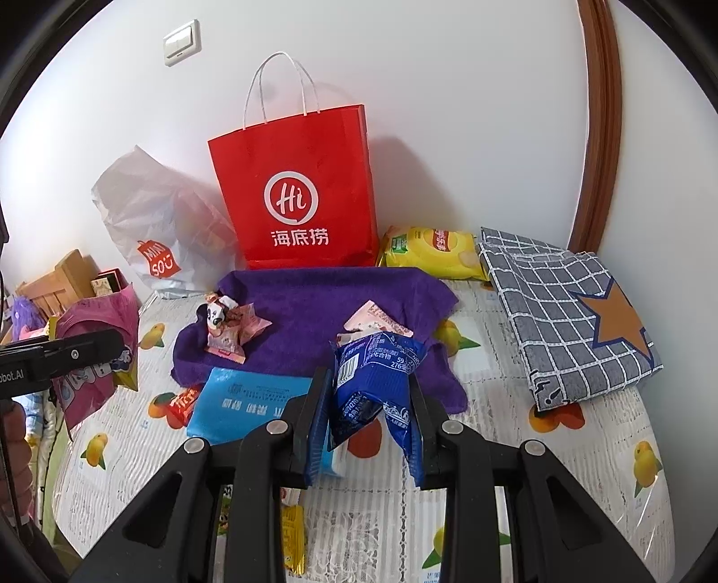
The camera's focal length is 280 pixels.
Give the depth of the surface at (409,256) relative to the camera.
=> 430 millimeters
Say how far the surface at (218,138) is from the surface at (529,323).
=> 489 millimeters
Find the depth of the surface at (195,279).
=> 437 millimeters
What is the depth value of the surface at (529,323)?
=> 302 millimeters
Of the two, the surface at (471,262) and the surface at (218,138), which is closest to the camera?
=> the surface at (218,138)
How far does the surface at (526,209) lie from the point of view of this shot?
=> 468 millimeters
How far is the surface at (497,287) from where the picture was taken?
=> 349 millimeters
